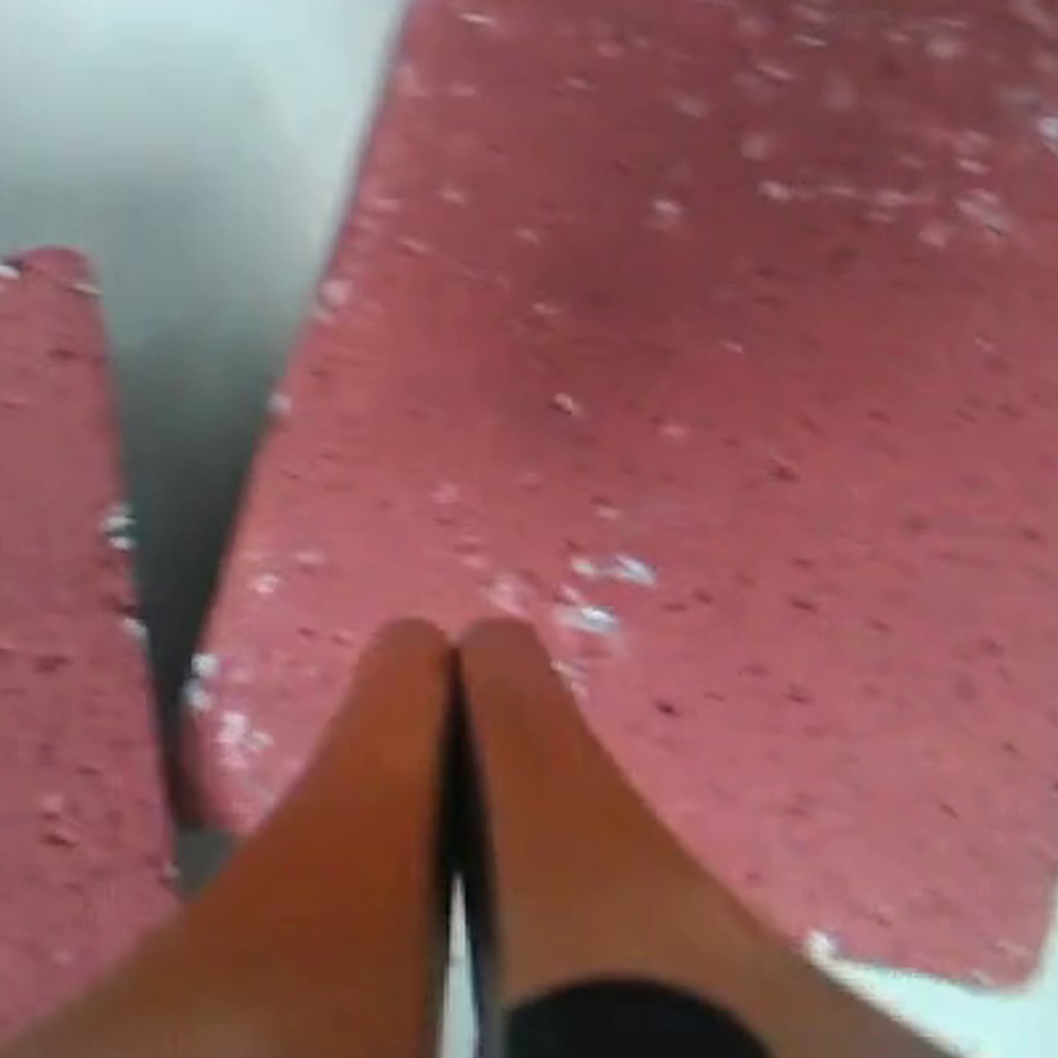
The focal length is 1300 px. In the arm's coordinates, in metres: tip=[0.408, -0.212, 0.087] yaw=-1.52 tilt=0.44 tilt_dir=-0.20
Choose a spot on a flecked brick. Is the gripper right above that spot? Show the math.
Flecked brick: pixel (748, 344)
Where the gripper would land: (410, 657)
Error right in the picture: about 0.043 m
Error up in the picture: about 0.040 m
Picture right, in the arm's axes = (cos(yaw), sin(yaw)) = (cos(-1.52), sin(-1.52)) = (0.051, -0.999)
Picture up, in the arm's axes = (-sin(yaw), cos(yaw)) = (0.999, 0.051)
Move = error right * picture right + error up * picture up = 0.043 * (0.051, -0.999) + 0.040 * (0.999, 0.051) = (0.042, -0.041) m
Target = tip + move = (0.408, -0.212) + (0.042, -0.041) = (0.450, -0.253) m
Length of the move = sqrt(0.042^2 + (-0.041)^2) = 0.059 m
Lined up (within 0.02 m)? 0.059 >= 0.02, so no
